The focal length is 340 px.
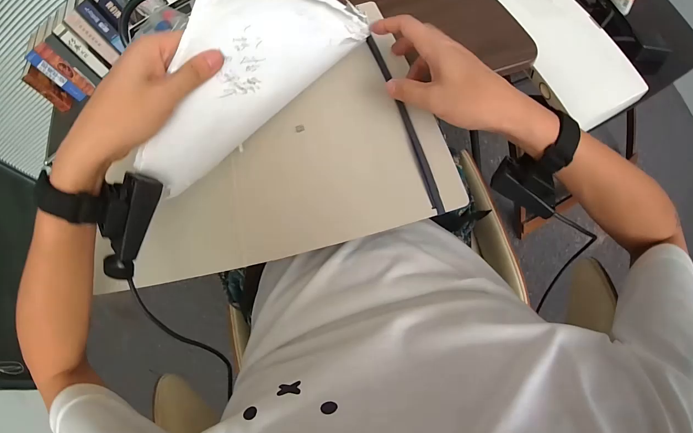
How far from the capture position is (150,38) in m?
0.189

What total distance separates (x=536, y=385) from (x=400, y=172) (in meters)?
0.251

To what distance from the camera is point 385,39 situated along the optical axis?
1.277 feet

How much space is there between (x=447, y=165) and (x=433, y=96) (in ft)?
0.276

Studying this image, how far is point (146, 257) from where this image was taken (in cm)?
36.4

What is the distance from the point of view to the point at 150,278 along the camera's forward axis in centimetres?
35.5

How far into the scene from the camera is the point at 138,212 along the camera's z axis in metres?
0.230

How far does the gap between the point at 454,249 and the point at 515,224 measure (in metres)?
0.754

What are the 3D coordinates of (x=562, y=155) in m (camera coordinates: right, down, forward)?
(0.198, -0.049, 0.258)

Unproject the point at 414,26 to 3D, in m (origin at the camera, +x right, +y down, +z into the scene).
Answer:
(0.071, -0.179, 0.283)

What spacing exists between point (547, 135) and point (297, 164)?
25.8 centimetres

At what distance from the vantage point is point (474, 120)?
0.861 ft

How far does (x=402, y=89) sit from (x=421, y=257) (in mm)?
161

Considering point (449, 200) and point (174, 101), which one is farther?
point (449, 200)

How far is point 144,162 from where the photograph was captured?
0.236 m

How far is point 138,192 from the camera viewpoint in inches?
8.81

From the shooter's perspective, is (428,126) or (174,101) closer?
(174,101)

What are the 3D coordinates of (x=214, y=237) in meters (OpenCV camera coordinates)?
(-0.146, 0.025, 0.357)

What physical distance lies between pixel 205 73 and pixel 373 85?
222 millimetres

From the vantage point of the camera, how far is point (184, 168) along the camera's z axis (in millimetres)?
273
